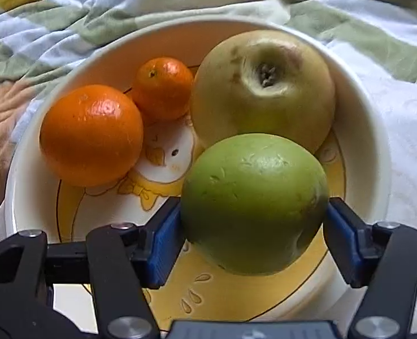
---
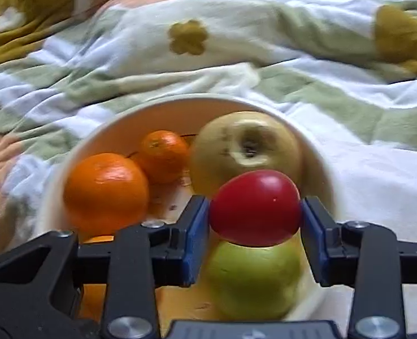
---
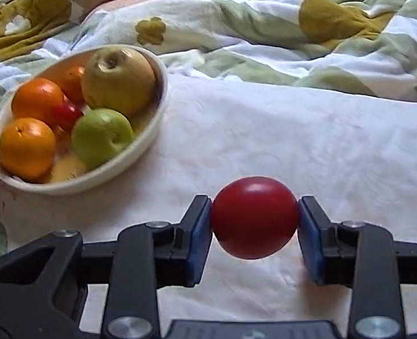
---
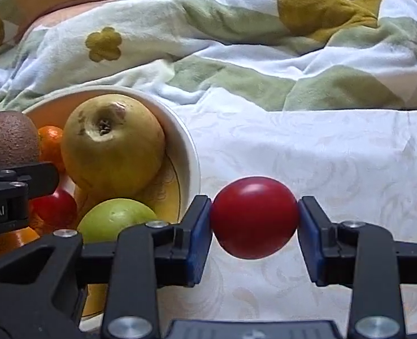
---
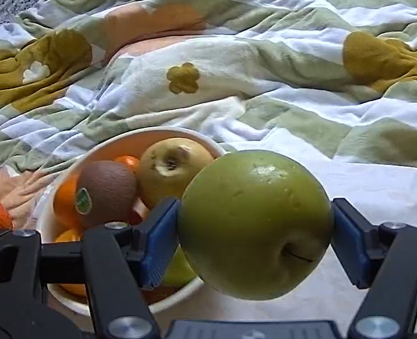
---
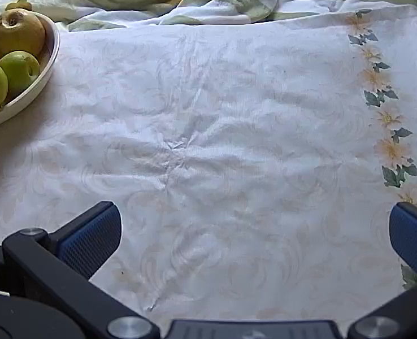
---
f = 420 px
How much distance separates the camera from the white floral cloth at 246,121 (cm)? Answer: Approximately 40.5 cm.
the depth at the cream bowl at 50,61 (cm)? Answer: 42.3 cm.
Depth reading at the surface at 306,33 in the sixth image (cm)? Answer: The depth is 47.6 cm.
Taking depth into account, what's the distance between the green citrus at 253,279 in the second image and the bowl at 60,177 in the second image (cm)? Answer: I'd say 15.7 cm.
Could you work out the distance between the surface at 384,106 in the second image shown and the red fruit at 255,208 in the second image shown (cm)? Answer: They're about 48.1 cm apart.
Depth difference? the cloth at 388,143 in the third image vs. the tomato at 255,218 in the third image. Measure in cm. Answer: Depth difference is 19.3 cm.
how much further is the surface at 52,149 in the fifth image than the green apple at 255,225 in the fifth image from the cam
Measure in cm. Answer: Approximately 69.3 cm.
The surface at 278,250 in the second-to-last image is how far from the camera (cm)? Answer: 11.7 cm from the camera.
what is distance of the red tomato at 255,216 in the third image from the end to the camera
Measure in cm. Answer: Close to 13.3 cm.
